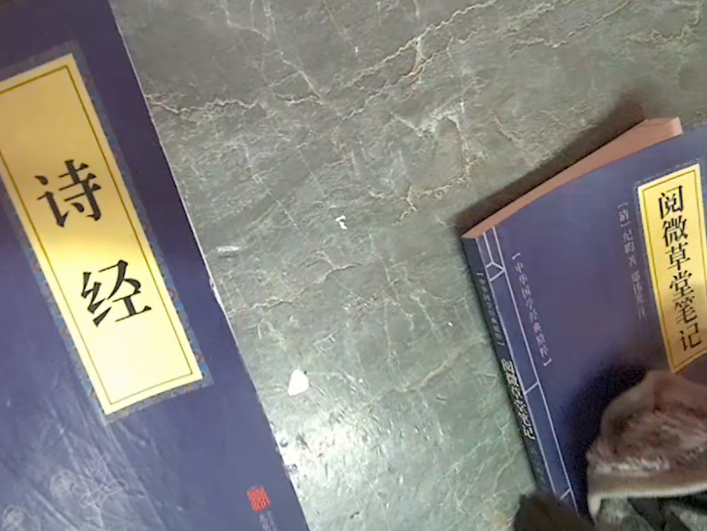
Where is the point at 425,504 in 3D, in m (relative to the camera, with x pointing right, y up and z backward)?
(0.026, -0.089, -0.278)

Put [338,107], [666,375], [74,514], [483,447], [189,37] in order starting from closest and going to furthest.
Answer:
[74,514] → [189,37] → [338,107] → [483,447] → [666,375]

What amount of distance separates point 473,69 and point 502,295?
0.090m

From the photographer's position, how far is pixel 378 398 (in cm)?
26.1

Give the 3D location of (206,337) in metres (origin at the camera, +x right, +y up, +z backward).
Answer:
(-0.042, -0.018, -0.173)

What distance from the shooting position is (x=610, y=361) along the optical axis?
0.315 meters

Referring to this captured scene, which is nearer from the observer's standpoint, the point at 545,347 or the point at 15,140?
the point at 15,140

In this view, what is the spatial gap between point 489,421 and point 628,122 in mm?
151

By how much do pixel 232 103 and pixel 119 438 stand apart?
11.1 cm

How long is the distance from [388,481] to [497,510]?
60mm

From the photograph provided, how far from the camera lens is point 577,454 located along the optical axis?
31.0cm

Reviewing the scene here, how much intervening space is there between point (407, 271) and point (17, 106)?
166mm

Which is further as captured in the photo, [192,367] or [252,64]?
[252,64]

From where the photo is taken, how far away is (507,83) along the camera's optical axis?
283 mm

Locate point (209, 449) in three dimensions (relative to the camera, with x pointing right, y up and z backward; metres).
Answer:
(-0.043, -0.049, -0.183)

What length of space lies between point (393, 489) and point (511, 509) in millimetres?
64

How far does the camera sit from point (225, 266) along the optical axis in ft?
0.720

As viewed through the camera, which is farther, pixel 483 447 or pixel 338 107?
pixel 483 447

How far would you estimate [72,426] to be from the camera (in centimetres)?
16.4

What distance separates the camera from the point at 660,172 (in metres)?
0.312

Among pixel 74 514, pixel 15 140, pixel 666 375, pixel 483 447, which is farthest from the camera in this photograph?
pixel 666 375

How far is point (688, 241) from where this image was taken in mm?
328

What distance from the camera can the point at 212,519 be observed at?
189 mm
